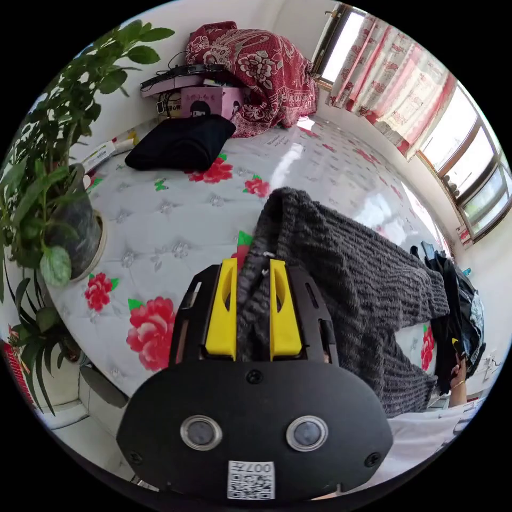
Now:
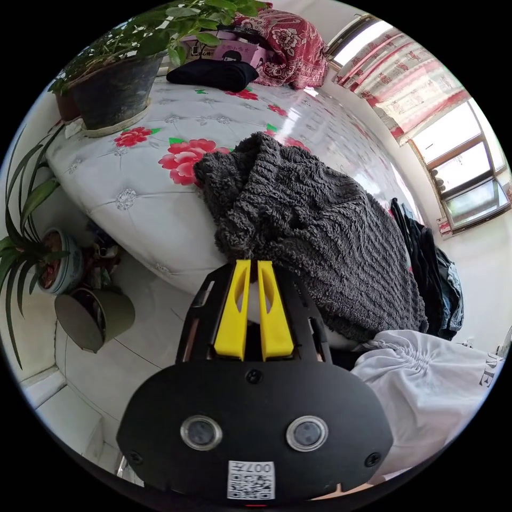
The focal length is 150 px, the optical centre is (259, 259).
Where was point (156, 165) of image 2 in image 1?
[126, 345]
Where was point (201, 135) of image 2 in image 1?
[157, 291]
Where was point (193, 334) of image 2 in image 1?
on the gripper
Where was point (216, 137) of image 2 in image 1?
[172, 290]
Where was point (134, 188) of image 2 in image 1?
[119, 368]
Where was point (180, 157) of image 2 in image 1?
[143, 333]
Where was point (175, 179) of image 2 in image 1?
[145, 364]
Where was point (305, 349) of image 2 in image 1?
on the gripper
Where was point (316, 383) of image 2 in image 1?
on the gripper
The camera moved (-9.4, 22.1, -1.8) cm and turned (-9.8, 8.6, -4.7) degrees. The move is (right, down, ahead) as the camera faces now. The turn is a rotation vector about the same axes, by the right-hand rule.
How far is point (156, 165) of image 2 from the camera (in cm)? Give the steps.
In image 1: (126, 345)
Lens distortion: too large to triangulate
Depth: about 15.7 cm
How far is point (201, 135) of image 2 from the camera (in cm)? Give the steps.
In image 1: (157, 291)
Lens distortion: too large to triangulate
Depth: about 20.0 cm
